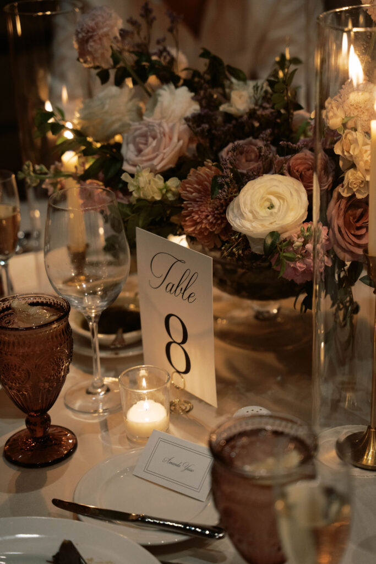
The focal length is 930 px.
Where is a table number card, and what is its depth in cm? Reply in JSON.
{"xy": [177, 312], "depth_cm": 96.5}
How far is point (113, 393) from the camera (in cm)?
102.1
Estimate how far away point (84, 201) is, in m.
0.977
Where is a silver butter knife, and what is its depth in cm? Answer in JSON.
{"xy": [141, 520], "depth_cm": 78.7}
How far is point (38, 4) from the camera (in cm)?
128.1
